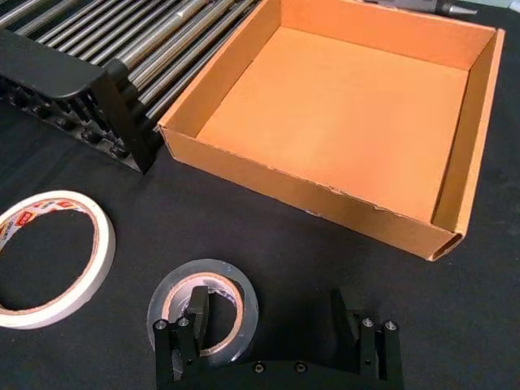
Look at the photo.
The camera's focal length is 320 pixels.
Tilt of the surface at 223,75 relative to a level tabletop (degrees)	89
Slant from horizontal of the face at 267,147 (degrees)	1
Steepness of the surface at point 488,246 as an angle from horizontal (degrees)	0
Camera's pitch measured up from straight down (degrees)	32
